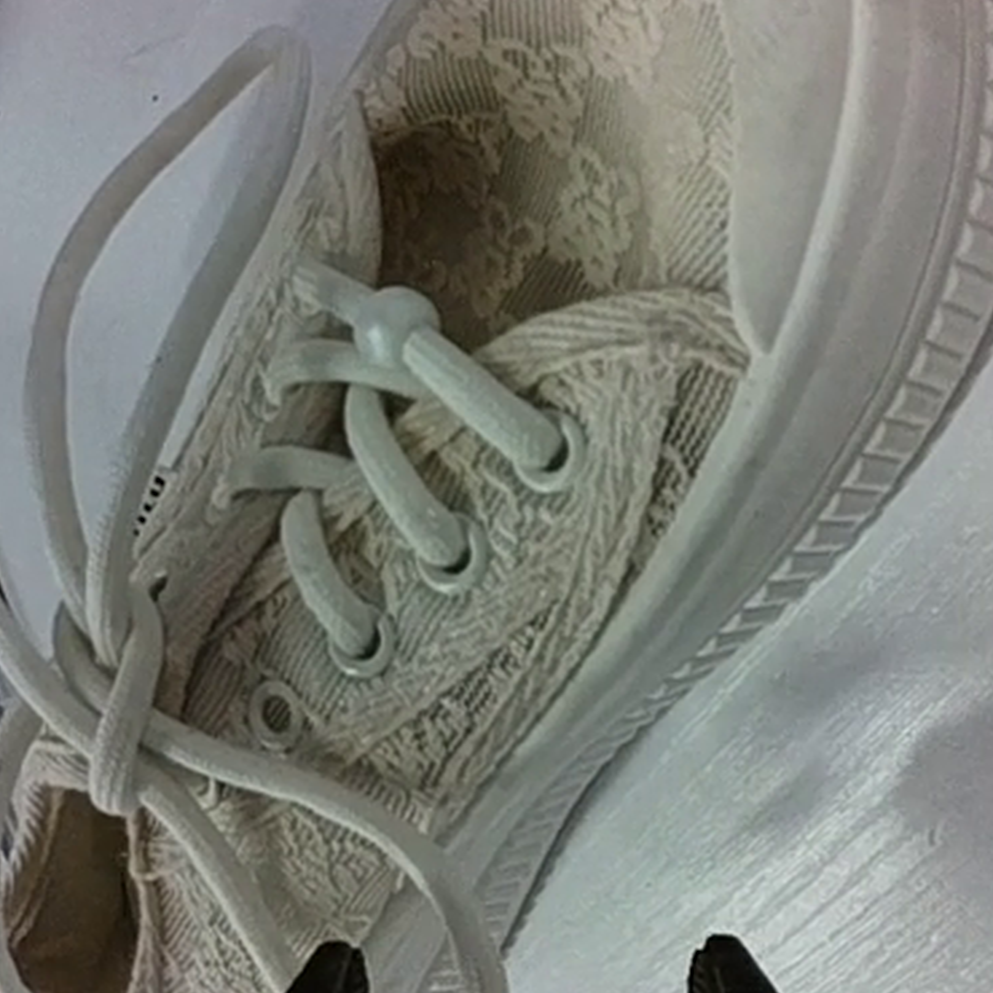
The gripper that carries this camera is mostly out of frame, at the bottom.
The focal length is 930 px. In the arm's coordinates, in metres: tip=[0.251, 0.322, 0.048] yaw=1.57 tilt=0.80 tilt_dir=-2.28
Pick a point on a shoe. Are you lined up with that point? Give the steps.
Shoe: at (632, 334)
Going straight down, the gripper lands at: (750, 844)
Error right in the image ≈ 0.010 m (measured in the arm's xy plane; from this camera angle, the point appears left of the landing spot)
Error up in the image ≈ 0.068 m
Image right, in the arm's axes = (cos(yaw), sin(yaw)) = (cos(1.57), sin(1.57)) = (0.001, 1.000)
Image up, in the arm's axes = (-sin(yaw), cos(yaw)) = (-1.000, 0.001)
Move = error right × image right + error up × image up = 0.010 × (0.001, 1.000) + 0.068 × (-1.000, 0.001) = (-0.068, 0.010) m
New position = tip + move = (0.251, 0.322) + (-0.068, 0.010) = (0.183, 0.332) m
Length of the move = √((-0.068)² + 0.010²) = 0.069 m
Lined up (within 0.02 m)? 0.069 ≥ 0.02, so no
